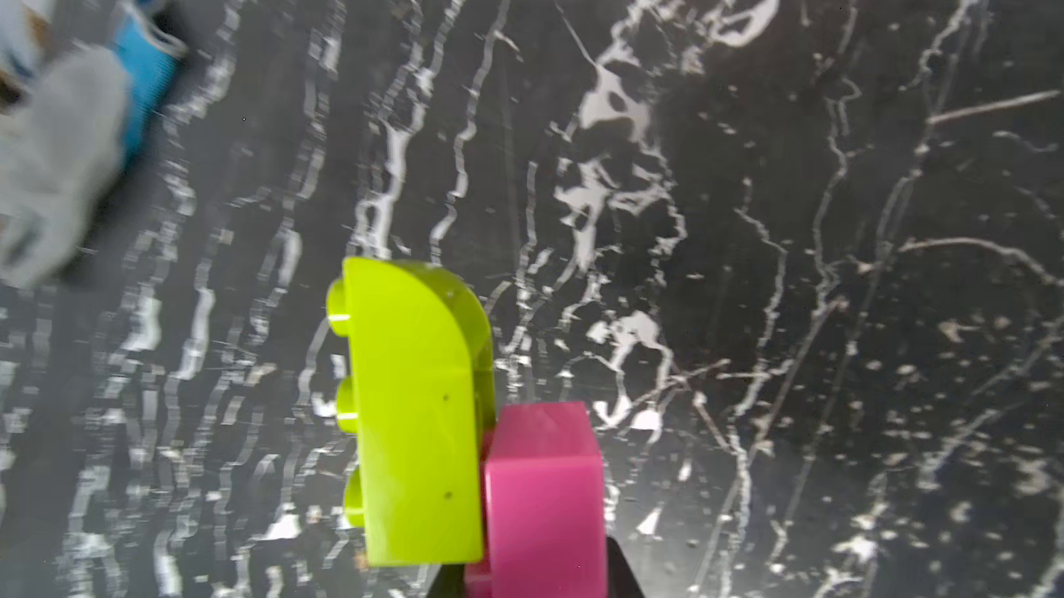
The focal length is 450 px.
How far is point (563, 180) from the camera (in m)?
0.18
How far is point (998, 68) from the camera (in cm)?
13.0
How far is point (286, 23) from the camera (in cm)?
24.9
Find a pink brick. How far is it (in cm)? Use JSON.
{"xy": [543, 467], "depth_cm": 6.6}
